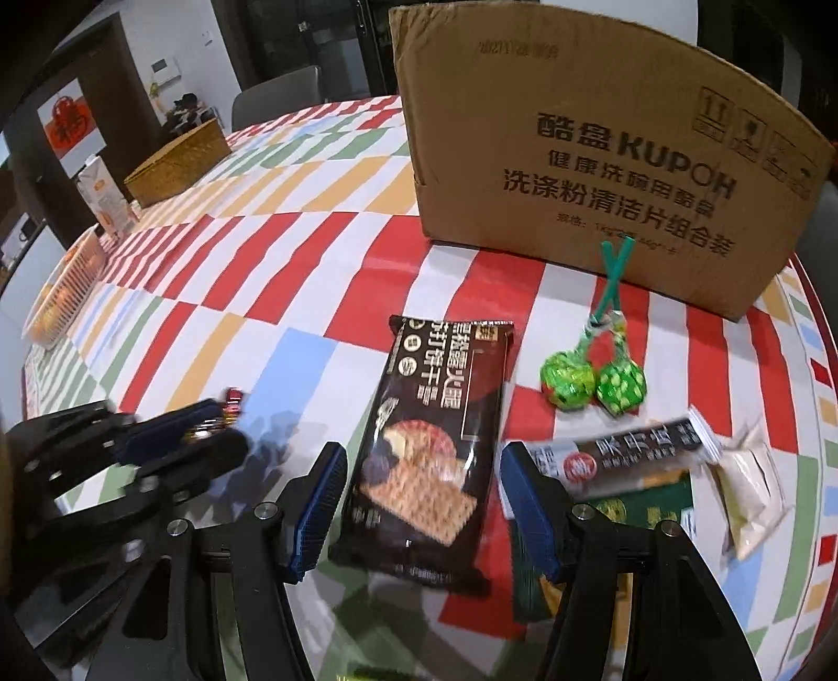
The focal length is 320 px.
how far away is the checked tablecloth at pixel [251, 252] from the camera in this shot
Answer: It's 23.6 centimetres away.
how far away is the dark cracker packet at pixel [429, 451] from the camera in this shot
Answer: It's 12.1 centimetres away.
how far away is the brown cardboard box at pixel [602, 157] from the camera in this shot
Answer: It's 10.9 centimetres away.
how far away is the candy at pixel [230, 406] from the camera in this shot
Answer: It's 11.6 centimetres away.
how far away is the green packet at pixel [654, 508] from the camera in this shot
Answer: It's 9.7 centimetres away.
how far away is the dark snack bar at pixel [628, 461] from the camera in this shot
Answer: It's 10.5 centimetres away.
